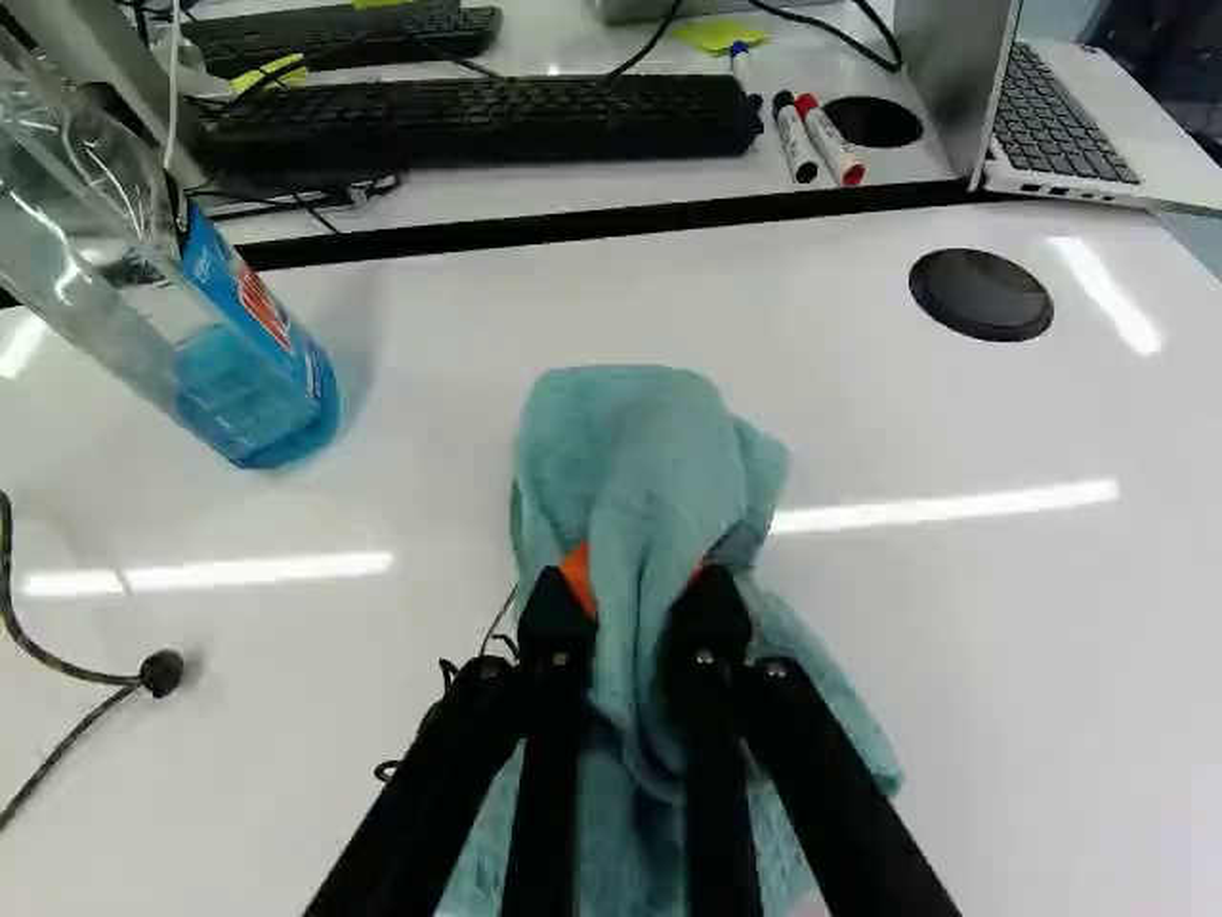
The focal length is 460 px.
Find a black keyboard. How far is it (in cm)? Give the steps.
Location: (354, 128)
Edge pixels: (208, 137), (757, 111)
Span in the image = √((757 − 208)² + (137 − 111)²) = 550 px
True span ≈ 43.2 cm
Depth = focal length × true span / span in the image = 460 × 43.2 / 550 = 36.1 cm
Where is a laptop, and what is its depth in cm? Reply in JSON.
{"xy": [1062, 125], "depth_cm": 37.6}
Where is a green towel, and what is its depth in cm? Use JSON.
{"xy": [634, 463], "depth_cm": 13.7}
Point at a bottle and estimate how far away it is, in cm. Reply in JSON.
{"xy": [163, 272], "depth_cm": 16.3}
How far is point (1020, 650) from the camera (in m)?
0.195
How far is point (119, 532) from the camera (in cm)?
22.8
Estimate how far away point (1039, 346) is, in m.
0.279
